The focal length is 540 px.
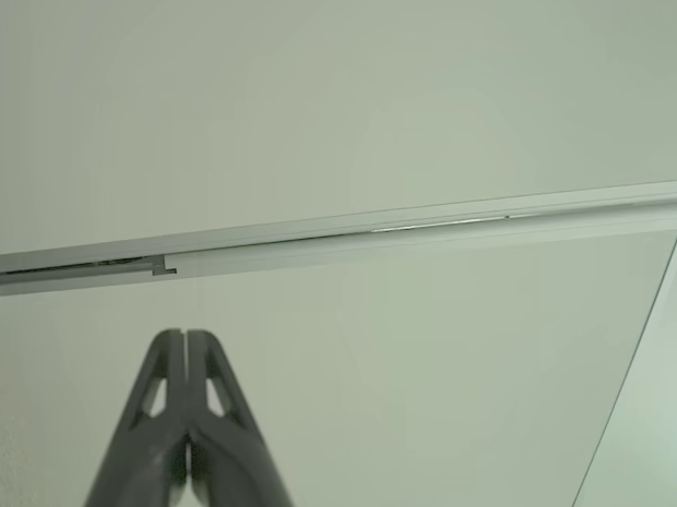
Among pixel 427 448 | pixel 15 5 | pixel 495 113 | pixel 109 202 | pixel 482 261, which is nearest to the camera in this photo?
pixel 15 5

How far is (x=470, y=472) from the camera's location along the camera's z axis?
1.080 metres

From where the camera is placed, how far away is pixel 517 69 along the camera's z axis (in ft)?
2.453

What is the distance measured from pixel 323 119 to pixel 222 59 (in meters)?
0.147

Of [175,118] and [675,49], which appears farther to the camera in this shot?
[675,49]

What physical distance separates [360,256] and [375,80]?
23.9 cm

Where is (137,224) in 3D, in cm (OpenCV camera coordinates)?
(-26.7, -4.3, 68.7)

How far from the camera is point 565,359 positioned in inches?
39.42

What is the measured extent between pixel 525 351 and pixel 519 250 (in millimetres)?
198

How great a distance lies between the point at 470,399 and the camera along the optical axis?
0.989 meters

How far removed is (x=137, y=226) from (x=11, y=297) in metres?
0.217

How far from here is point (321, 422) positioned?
92.4cm

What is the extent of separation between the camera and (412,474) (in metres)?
1.043

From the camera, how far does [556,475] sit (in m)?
1.104

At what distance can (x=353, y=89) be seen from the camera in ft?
2.297

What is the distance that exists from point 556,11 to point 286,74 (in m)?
0.325

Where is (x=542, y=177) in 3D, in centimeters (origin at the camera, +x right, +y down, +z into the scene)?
(26.7, -10.0, 82.4)

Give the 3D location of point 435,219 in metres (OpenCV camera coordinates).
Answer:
(0.129, -0.045, 0.808)

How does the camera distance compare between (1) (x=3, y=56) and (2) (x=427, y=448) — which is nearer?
(1) (x=3, y=56)

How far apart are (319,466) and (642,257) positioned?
2.012 ft

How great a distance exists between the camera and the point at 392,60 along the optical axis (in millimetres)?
698

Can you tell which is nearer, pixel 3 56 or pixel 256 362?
pixel 3 56

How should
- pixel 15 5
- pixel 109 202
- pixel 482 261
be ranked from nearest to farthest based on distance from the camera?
pixel 15 5, pixel 109 202, pixel 482 261
